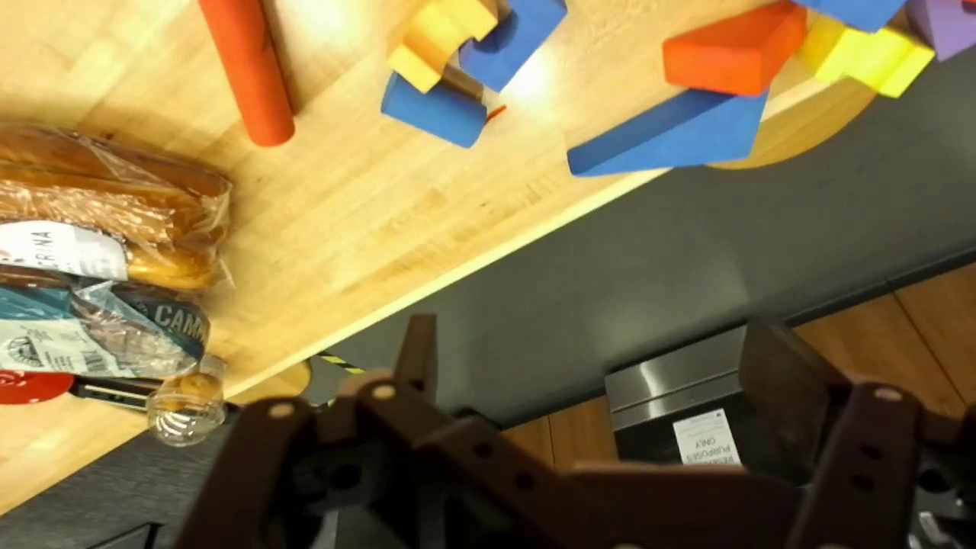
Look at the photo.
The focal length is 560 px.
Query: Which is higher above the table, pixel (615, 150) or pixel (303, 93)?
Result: pixel (615, 150)
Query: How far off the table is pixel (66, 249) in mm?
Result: roughly 91 millimetres
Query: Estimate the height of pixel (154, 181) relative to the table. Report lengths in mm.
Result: roughly 43 millimetres
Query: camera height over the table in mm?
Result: roughly 407 millimetres
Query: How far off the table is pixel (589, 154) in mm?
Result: roughly 18 millimetres
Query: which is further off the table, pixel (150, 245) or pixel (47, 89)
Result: pixel (150, 245)
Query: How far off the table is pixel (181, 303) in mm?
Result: roughly 61 millimetres
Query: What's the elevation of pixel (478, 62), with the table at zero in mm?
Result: roughly 38 millimetres
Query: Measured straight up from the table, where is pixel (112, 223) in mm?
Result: roughly 78 millimetres
